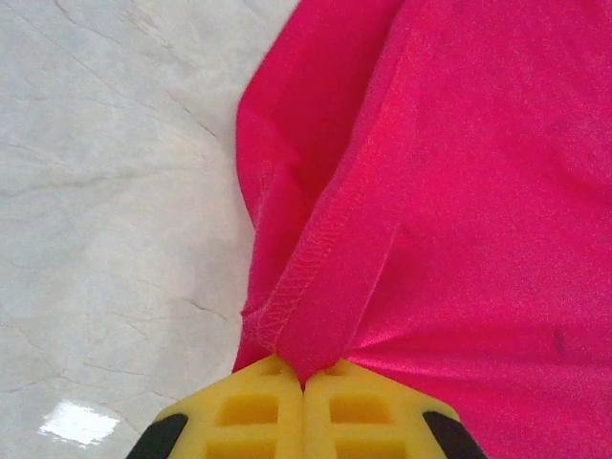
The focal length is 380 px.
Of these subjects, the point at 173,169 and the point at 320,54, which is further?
the point at 320,54

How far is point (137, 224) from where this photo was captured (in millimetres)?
212

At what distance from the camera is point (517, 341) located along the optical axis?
0.821 ft

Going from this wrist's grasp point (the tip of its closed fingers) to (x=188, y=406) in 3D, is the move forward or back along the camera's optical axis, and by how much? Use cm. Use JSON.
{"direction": "back", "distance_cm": 2.7}

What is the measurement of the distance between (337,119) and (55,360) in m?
0.211

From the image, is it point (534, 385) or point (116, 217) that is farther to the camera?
point (534, 385)

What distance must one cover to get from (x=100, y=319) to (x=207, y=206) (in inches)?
3.38

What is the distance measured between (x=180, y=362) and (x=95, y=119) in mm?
147

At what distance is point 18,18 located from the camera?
0.677ft

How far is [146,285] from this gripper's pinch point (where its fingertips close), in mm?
147

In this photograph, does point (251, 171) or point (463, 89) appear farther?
point (463, 89)

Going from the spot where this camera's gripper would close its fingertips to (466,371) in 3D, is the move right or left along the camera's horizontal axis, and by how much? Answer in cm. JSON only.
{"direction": "right", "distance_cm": 10.5}

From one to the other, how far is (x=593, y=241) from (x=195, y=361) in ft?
0.957

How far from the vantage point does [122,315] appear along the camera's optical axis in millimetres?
207

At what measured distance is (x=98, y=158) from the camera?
21.0cm

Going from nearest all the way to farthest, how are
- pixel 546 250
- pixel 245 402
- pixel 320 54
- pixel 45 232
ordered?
pixel 245 402 < pixel 45 232 < pixel 320 54 < pixel 546 250

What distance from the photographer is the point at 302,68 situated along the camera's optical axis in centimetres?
23.8

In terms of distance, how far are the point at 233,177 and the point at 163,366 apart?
116 mm

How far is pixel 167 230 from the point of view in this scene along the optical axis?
0.708 ft

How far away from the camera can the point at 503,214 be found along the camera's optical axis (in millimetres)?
264

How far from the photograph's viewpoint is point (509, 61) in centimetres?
27.7

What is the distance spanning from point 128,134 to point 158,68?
44 mm

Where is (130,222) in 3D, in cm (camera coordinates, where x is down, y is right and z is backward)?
(-0.5, -9.6, -21.2)

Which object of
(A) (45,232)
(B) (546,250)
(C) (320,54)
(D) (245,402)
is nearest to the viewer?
(D) (245,402)

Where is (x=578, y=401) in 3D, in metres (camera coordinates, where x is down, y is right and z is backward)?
(0.114, 0.186, -0.249)

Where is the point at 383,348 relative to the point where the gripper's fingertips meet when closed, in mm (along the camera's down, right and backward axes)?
(37, 50, -137)

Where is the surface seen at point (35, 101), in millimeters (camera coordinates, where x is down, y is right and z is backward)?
(-71, -146, -205)
